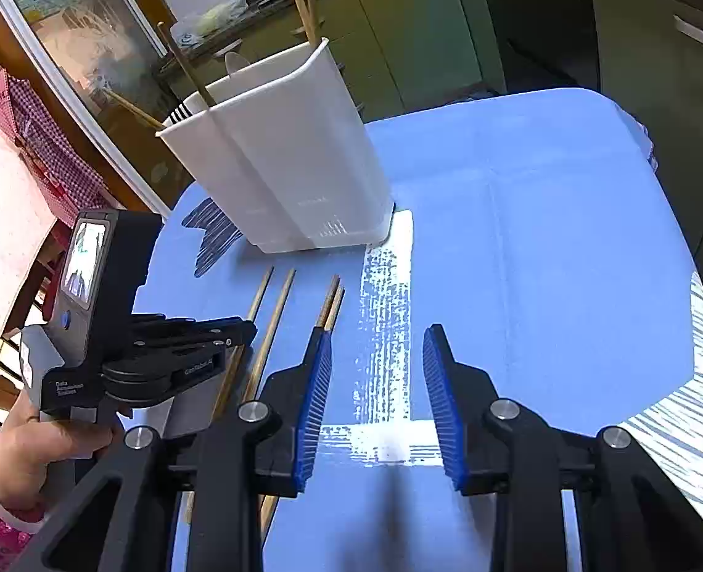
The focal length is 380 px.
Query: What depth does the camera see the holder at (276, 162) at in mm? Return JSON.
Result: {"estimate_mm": 250}
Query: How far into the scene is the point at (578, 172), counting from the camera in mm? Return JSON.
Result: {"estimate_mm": 261}
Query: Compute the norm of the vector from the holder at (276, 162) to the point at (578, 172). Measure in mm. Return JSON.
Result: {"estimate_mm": 239}
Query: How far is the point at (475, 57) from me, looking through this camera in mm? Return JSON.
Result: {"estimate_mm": 1415}
